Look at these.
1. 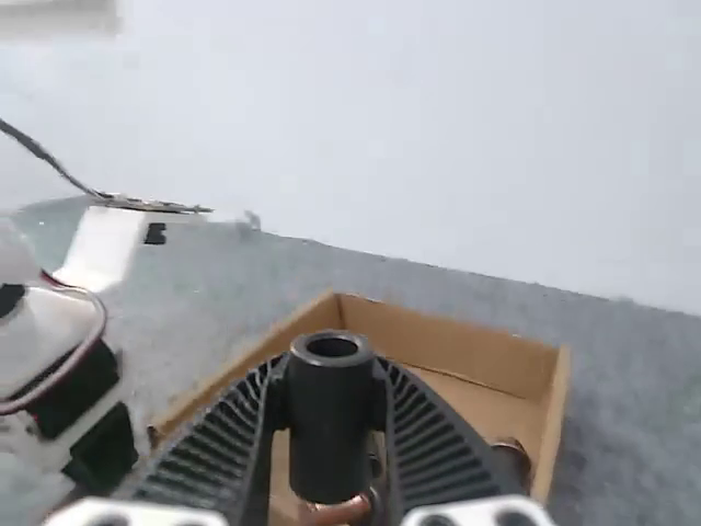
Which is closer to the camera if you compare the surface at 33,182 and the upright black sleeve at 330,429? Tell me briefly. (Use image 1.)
The upright black sleeve at 330,429 is closest.
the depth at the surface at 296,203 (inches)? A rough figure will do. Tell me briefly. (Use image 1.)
Somewhere near 20 in.
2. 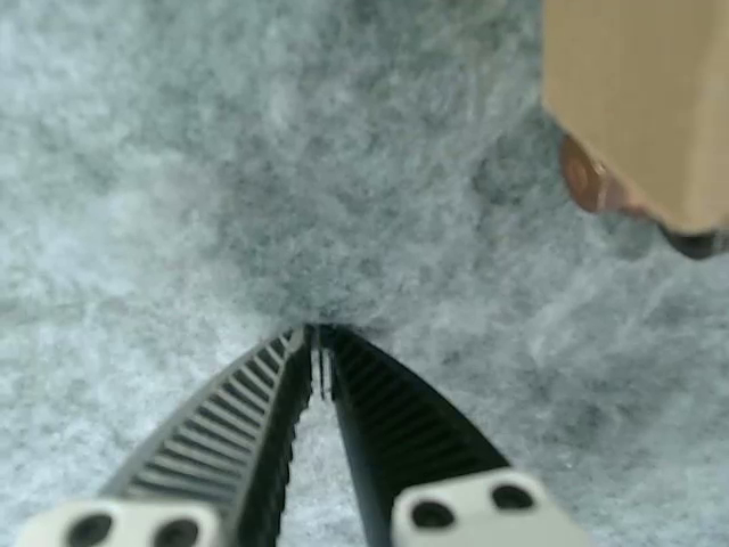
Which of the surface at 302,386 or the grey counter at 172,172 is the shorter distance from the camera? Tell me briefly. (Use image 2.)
It's the grey counter at 172,172.
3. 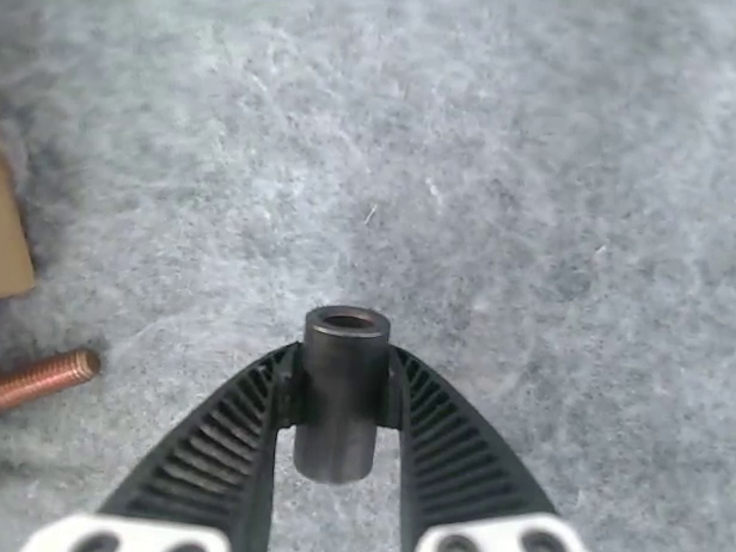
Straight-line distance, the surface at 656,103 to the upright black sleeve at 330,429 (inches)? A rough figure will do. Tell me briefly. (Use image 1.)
approx 13 in
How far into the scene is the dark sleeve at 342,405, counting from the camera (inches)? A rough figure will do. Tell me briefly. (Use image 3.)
Around 5 in.
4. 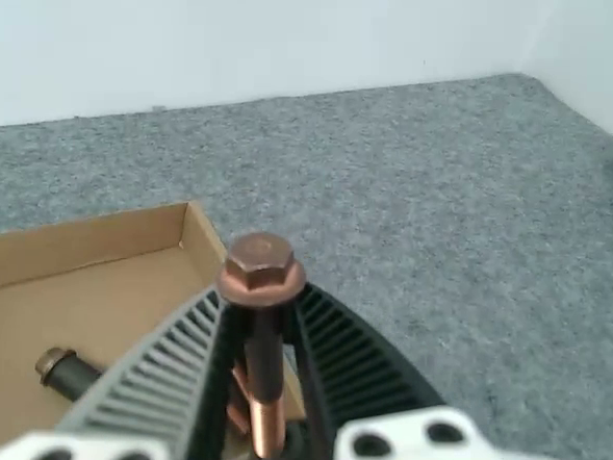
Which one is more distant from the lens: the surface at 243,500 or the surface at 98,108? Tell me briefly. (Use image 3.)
The surface at 98,108, it's more distant.
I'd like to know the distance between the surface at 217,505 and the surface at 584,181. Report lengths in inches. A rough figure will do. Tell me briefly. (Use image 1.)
Roughly 15 in in a straight line.
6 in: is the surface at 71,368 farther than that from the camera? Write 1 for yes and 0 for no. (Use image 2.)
0
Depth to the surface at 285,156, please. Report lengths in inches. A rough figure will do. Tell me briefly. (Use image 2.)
3 in from the camera.
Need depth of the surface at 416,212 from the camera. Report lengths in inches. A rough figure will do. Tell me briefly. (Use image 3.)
6 in from the camera.
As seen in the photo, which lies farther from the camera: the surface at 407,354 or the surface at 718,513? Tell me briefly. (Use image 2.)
The surface at 718,513 sits farther back.
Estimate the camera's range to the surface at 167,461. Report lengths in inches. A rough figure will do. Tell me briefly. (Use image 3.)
About 3 in.
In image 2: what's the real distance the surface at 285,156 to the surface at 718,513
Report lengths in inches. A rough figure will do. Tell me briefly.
Looks like 7 in.
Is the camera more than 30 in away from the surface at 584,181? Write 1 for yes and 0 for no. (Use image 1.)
0
